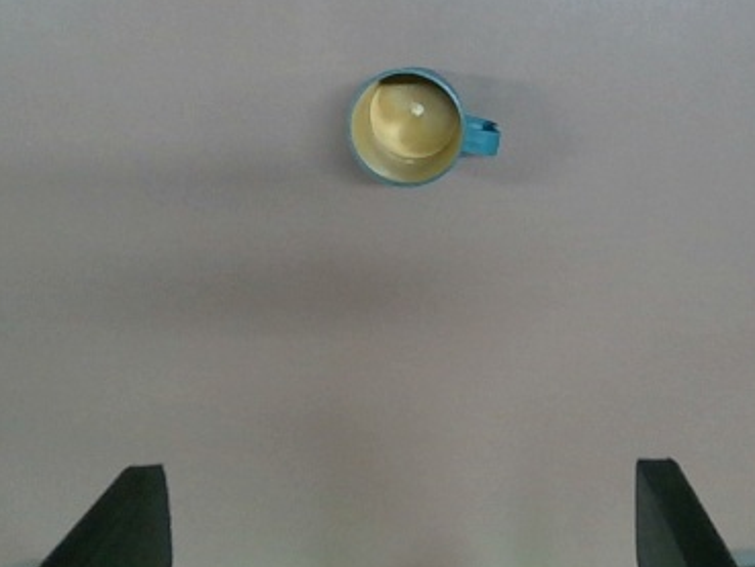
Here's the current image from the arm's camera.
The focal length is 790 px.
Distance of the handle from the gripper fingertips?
42.1 cm
